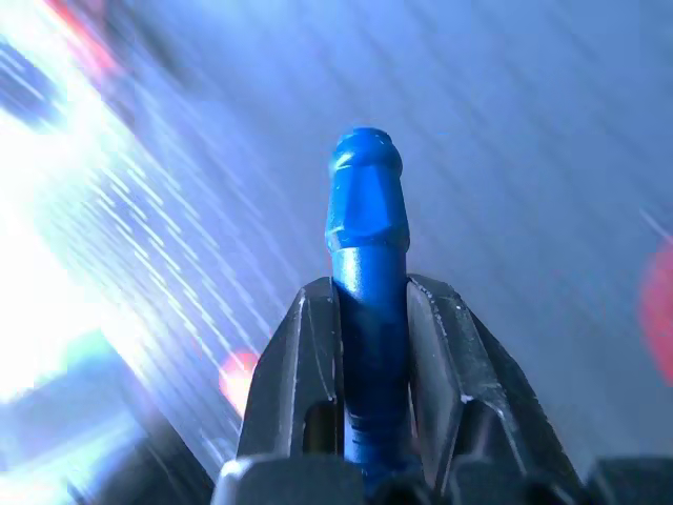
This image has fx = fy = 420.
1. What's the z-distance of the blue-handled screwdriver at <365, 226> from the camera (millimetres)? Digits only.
93
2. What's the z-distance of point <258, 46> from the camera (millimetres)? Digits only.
268
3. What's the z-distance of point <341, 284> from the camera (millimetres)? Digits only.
95
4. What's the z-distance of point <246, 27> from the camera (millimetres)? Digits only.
266
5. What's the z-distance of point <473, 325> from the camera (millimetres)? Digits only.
76
